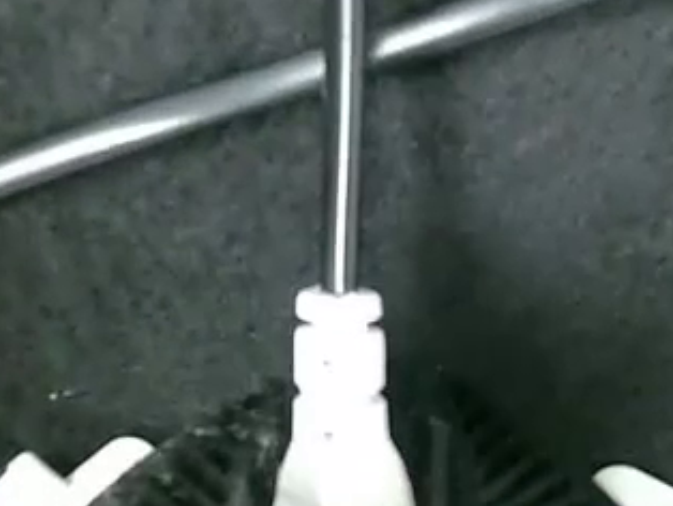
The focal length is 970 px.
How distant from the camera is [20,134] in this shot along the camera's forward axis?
0.113m

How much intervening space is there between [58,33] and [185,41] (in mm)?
14

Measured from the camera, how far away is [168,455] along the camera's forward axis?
0.112 meters

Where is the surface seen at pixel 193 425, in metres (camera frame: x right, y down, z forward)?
(-0.019, 0.023, 0.128)

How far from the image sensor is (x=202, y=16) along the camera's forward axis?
4.15 inches

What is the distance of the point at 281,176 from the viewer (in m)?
0.112

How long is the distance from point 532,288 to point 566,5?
33 mm

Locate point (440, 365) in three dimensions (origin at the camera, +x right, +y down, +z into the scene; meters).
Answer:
(0.013, 0.014, 0.122)

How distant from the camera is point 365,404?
106 mm

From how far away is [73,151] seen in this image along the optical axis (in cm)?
11.1

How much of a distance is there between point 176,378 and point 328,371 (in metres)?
0.028

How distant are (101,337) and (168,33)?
40 millimetres

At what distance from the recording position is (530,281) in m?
0.116

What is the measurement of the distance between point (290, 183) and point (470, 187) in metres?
0.021

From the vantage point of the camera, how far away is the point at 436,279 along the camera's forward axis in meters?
0.117

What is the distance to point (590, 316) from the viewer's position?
4.61 inches

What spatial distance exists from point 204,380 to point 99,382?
14mm

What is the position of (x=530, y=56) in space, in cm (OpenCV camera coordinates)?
(2.1, -2.1, 10.5)
